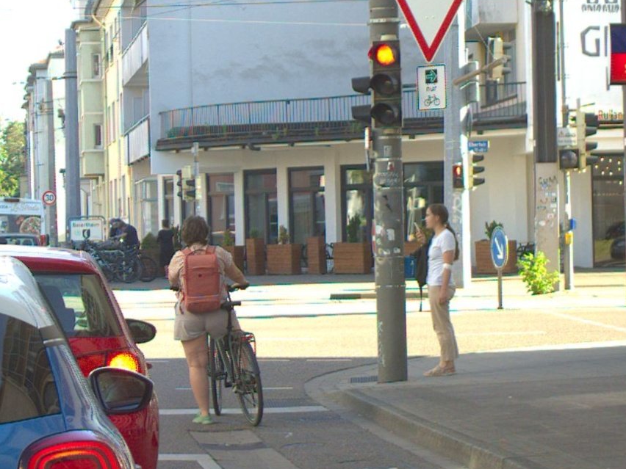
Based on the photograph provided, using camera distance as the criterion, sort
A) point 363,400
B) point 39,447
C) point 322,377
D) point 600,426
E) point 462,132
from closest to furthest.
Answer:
point 39,447, point 600,426, point 363,400, point 322,377, point 462,132

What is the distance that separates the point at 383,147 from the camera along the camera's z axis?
7015 centimetres

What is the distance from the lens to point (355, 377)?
25566 mm

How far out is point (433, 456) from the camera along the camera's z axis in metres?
17.1

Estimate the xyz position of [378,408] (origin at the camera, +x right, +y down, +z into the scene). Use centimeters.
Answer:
(55, 145, 2120)

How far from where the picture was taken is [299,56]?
243 feet

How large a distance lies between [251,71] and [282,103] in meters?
1.29

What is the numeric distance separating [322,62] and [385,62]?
188cm

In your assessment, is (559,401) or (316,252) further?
(316,252)

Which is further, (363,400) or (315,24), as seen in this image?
(315,24)

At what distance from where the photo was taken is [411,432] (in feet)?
62.8

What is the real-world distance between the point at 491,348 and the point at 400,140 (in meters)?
39.9

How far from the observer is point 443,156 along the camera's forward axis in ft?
226

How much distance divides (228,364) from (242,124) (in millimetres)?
49548

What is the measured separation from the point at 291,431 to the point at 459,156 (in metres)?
49.1

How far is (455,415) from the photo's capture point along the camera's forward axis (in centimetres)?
1881

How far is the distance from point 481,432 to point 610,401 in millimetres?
2112

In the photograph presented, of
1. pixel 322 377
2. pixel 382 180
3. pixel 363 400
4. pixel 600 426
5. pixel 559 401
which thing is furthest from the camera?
pixel 382 180

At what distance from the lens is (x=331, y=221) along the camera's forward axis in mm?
79390

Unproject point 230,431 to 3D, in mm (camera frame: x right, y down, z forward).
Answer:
(-648, 1549, 19818)

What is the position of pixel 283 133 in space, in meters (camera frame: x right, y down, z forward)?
(-0.80, -2.72, 68.62)

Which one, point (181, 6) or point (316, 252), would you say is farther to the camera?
point (181, 6)

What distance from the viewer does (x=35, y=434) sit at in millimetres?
5863
